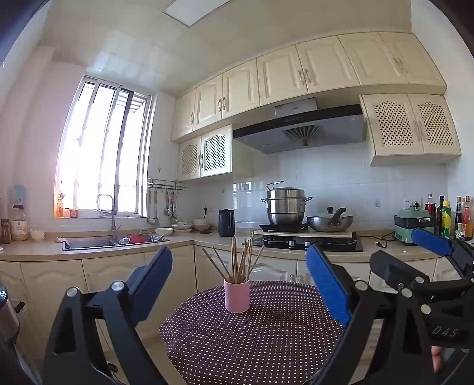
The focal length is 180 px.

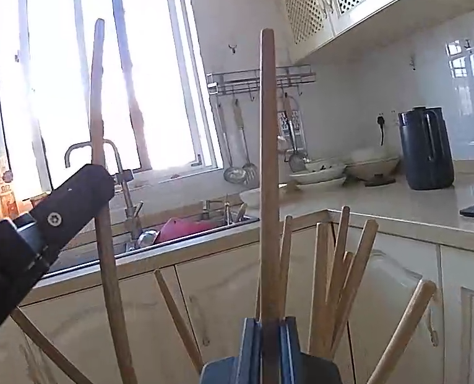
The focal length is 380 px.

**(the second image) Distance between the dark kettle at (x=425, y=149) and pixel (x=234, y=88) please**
848 millimetres

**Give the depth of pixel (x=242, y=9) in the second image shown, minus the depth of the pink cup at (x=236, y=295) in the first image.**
1042 millimetres

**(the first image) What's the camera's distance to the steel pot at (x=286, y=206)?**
1179 millimetres

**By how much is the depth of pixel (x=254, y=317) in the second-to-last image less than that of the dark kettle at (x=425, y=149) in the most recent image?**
477 millimetres

